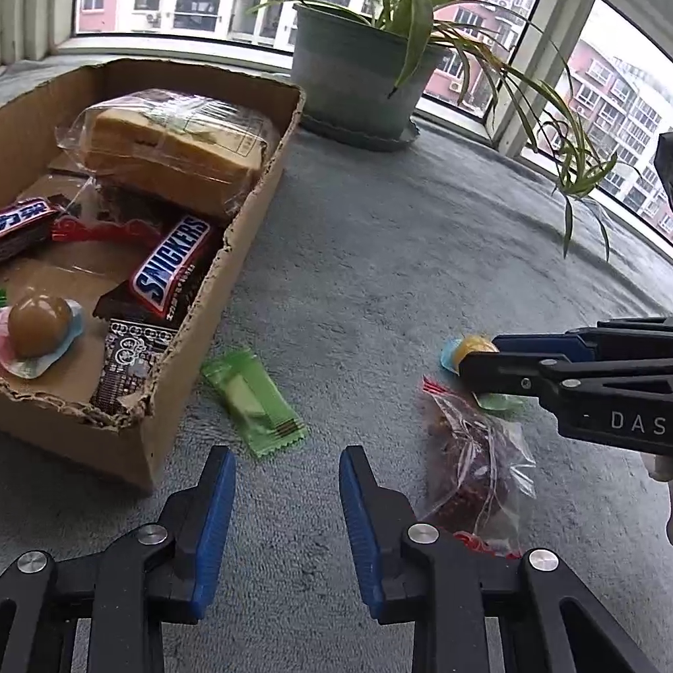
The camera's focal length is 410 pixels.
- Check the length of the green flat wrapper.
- approx. 46 millimetres
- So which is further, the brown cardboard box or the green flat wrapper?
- the green flat wrapper
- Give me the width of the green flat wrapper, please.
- approx. 22 millimetres
